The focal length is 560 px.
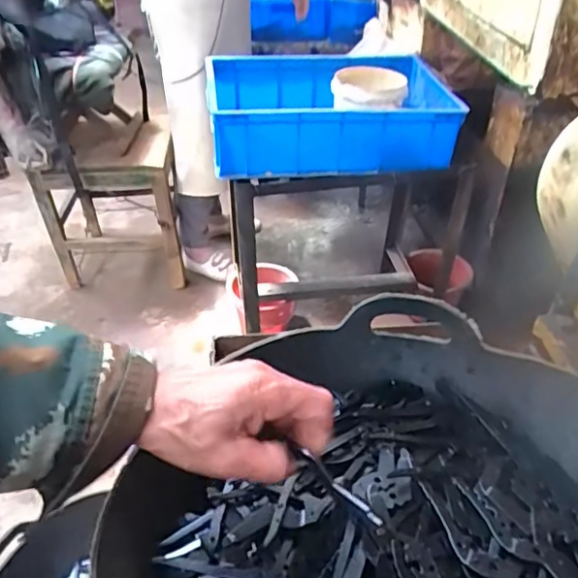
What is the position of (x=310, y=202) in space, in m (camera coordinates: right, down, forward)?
(0.099, -0.395, 2.542)

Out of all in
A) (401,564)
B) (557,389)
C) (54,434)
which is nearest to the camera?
(54,434)

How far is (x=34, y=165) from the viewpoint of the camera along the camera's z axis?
5.688ft

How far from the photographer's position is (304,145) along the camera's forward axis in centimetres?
117.7

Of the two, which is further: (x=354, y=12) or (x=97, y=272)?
(x=97, y=272)

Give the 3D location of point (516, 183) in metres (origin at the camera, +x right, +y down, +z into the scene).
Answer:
(0.628, -0.291, 1.543)

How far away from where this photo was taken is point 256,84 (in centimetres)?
139.8

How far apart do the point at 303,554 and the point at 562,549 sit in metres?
0.202

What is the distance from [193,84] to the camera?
1.658 metres

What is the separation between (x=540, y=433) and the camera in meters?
0.539

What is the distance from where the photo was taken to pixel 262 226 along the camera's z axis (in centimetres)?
234.3

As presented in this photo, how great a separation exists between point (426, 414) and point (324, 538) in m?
0.164

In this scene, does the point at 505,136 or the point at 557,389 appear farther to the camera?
the point at 505,136

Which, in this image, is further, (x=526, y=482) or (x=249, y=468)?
(x=526, y=482)

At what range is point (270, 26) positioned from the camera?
200.5 cm

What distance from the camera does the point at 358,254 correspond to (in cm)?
213.8

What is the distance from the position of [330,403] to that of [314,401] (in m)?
0.013

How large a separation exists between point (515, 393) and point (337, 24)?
1.731 meters

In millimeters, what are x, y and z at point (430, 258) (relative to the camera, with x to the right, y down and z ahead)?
(485, -105, 1919)

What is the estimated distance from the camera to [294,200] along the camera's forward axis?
2.505 metres

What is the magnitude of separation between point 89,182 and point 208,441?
164.1cm

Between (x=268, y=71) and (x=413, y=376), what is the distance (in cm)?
105.6

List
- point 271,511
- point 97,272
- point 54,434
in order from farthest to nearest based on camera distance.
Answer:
point 97,272 → point 271,511 → point 54,434
